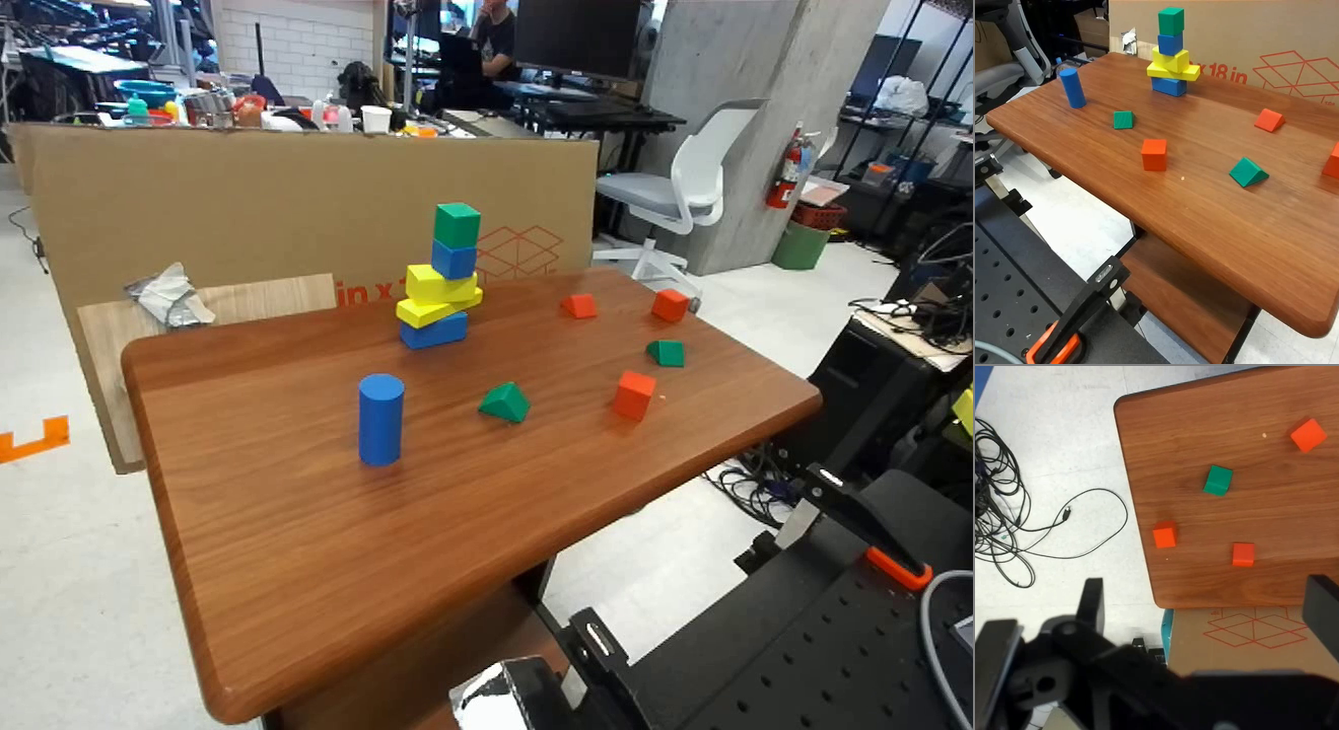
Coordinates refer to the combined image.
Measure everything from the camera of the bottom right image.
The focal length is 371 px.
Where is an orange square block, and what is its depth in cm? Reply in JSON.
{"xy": [1164, 535], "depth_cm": 54.9}
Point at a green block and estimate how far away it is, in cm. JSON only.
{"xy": [1218, 481], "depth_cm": 50.0}
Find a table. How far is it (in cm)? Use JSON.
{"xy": [1305, 505], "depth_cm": 50.0}
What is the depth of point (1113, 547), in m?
1.519
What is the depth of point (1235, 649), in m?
0.526
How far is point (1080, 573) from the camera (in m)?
1.616
